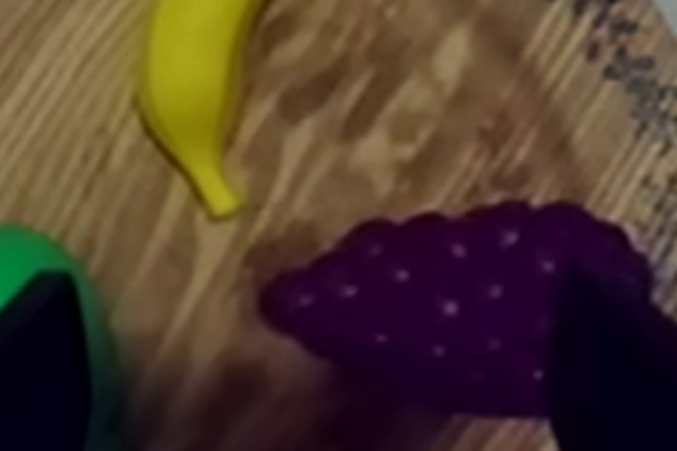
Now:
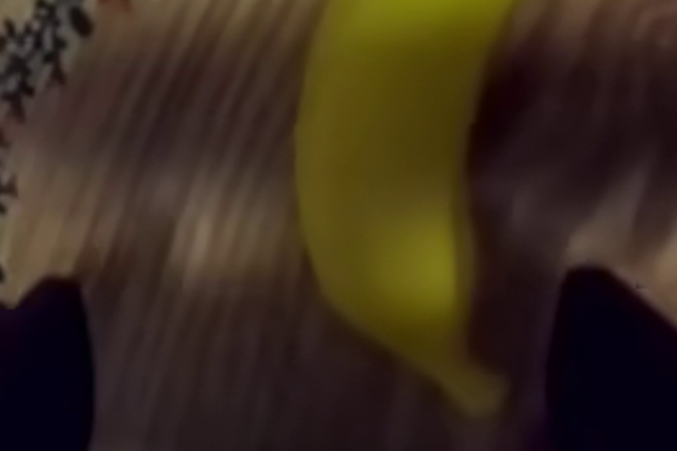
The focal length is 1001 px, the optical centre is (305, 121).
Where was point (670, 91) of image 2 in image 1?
[386, 40]
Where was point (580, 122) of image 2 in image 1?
[324, 48]
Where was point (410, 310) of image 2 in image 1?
[189, 113]
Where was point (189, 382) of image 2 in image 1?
[31, 165]
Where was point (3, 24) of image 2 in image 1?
out of view
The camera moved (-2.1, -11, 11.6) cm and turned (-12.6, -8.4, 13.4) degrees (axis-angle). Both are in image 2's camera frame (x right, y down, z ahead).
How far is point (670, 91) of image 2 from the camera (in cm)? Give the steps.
Match in image 1: (386, 40)
Lens distortion: too large to triangulate
Estimated depth ≈ 22.0 cm
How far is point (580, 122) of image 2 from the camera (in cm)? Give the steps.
Match in image 1: (324, 48)
Lens distortion: too large to triangulate
Estimated depth ≈ 22.5 cm
